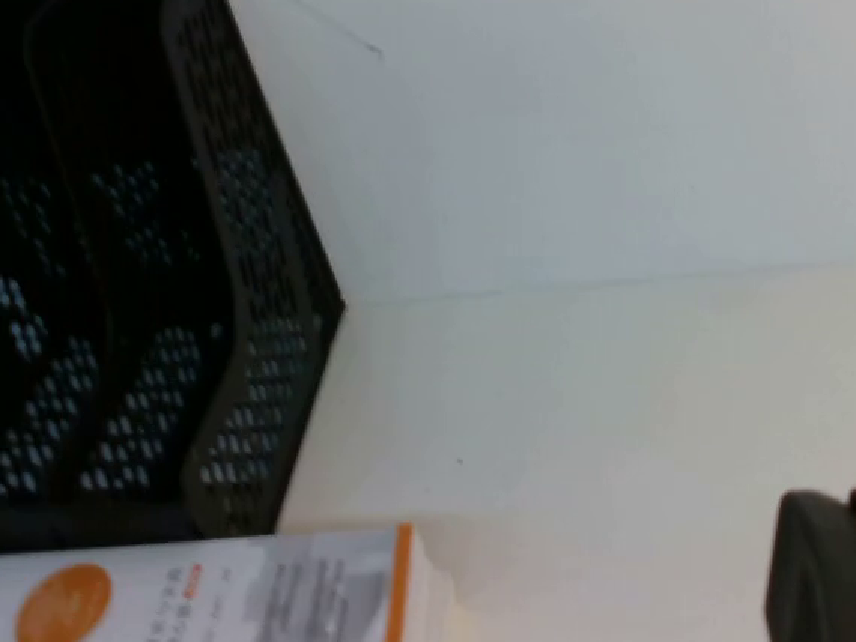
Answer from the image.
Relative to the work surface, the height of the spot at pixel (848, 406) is 0.0 centimeters.
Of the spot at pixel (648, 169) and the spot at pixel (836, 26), the spot at pixel (836, 26) is higher.
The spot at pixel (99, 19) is 24.5 centimeters above the work surface.
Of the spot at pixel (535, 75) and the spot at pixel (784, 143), the spot at pixel (784, 143) is lower.
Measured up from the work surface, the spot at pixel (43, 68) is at 23.1 centimeters.
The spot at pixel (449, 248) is 4.2 centimeters above the work surface.
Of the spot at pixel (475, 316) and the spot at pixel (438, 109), the spot at pixel (475, 316) is lower.
